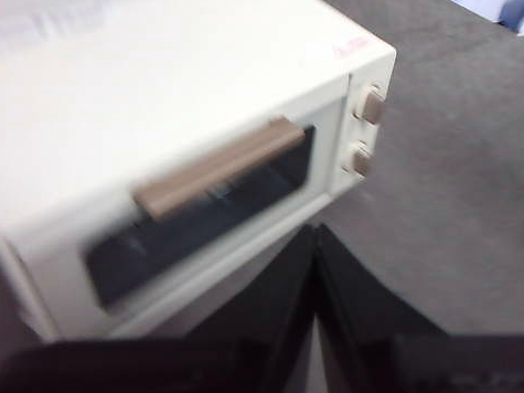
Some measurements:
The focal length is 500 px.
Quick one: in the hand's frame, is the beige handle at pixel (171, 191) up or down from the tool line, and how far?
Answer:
down by 80 millimeters
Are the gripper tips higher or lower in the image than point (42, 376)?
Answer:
higher
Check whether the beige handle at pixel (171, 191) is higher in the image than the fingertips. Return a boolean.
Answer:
true
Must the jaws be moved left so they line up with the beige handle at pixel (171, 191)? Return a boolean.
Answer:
true
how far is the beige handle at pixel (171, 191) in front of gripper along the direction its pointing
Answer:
roughly 200 millimeters
